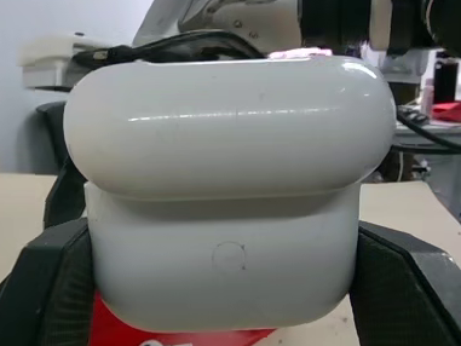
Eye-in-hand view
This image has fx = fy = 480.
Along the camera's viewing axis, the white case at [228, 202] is 8.3 centimeters out.
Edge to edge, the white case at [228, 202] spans 5.0 centimeters.
